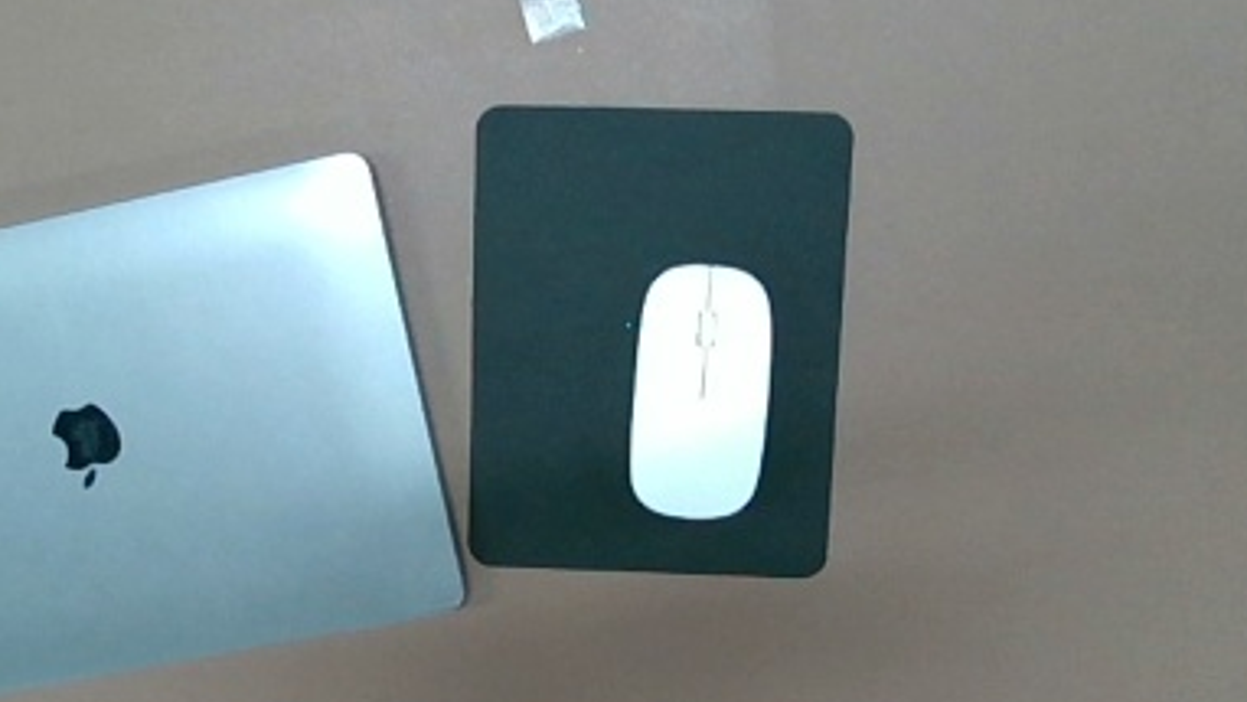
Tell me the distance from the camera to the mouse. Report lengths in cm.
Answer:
It's about 55.7 cm away.
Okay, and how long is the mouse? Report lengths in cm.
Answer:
About 11.4 cm, I think.
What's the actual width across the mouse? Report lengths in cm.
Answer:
Best guess: 5.9 cm.
